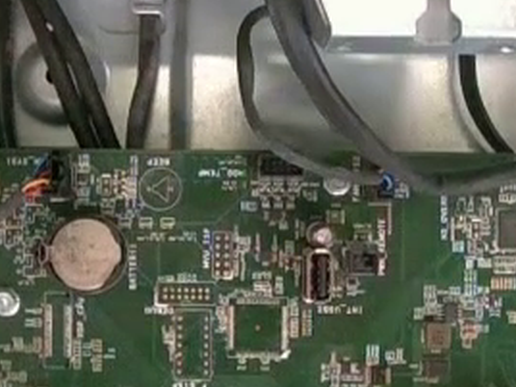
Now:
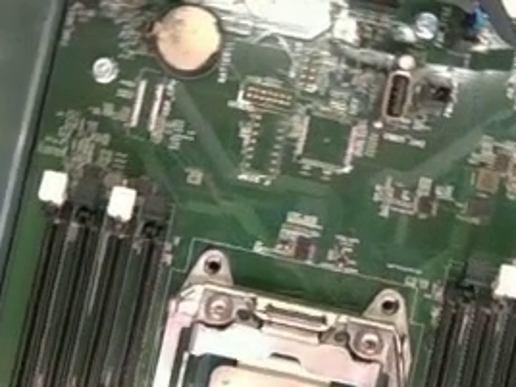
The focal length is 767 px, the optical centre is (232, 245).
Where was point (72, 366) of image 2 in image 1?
out of view
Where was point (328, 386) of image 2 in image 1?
out of view
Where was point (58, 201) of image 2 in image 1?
out of view
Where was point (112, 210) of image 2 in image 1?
out of view
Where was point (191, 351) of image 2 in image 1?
out of view
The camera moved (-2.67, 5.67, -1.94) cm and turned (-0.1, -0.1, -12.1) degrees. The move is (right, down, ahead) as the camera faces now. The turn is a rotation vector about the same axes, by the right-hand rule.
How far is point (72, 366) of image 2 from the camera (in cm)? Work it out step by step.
Same point in image 1: out of view, so can't triangulate
Estimated depth ≈ 23.5 cm
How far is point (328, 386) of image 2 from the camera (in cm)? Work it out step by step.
Same point in image 1: out of view, so can't triangulate
Estimated depth ≈ 22.9 cm
